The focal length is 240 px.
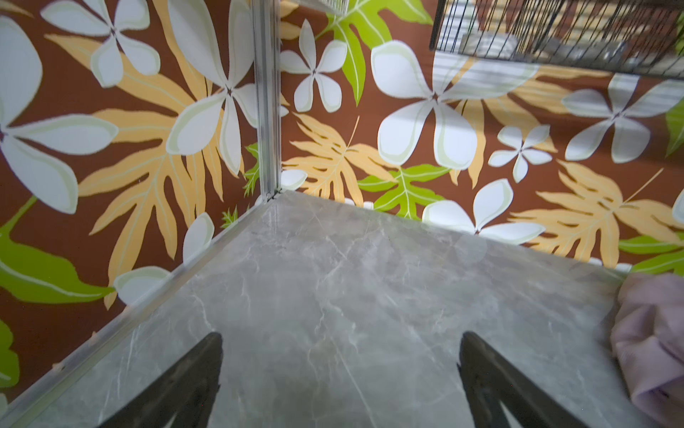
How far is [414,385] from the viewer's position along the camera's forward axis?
0.236 meters

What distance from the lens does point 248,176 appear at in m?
0.515

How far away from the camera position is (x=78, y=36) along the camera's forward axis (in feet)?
0.692

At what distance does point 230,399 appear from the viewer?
0.210m

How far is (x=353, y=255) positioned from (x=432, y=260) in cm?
13.2

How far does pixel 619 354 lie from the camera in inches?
10.73

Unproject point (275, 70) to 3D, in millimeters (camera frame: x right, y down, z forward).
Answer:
(-129, -259, 469)

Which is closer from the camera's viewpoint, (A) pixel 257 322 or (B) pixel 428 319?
(A) pixel 257 322

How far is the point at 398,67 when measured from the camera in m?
0.425

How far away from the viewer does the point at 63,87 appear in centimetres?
20.9

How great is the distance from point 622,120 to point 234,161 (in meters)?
0.653

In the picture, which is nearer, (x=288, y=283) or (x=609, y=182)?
(x=288, y=283)

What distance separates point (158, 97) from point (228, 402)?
0.321m

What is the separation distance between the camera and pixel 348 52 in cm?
43.6

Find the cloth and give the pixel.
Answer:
[651,334]

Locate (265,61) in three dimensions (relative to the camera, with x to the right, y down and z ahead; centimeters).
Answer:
(-14.2, -26.5, 45.3)

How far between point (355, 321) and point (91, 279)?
0.980 ft

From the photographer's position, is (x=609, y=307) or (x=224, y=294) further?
(x=609, y=307)
